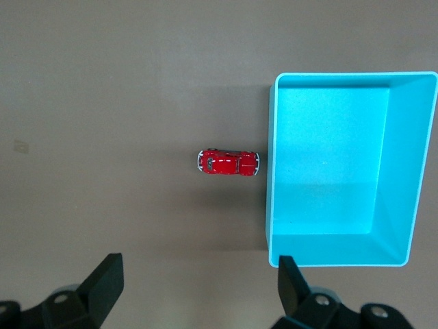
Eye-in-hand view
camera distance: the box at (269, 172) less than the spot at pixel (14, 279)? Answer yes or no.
yes
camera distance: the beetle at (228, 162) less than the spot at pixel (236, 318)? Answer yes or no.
yes
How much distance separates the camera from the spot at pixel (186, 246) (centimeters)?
55.3 centimeters
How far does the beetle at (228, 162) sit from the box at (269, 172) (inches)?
3.0 inches
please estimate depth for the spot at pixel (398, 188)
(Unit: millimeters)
464 millimeters
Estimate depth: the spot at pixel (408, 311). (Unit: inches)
22.8 inches
